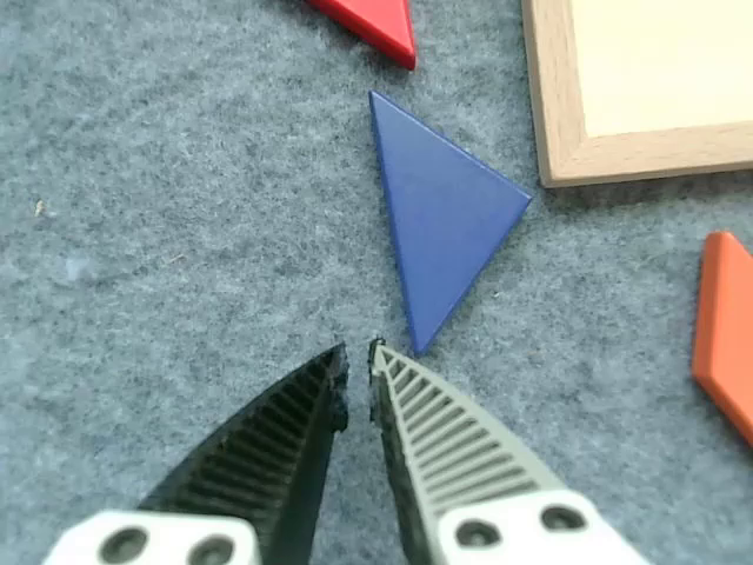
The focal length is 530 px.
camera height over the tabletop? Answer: 13 centimetres
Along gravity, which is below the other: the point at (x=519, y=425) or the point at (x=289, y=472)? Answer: The point at (x=519, y=425)
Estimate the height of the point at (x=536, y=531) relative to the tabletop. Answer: 6 centimetres
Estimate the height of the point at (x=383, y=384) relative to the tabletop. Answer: 2 centimetres
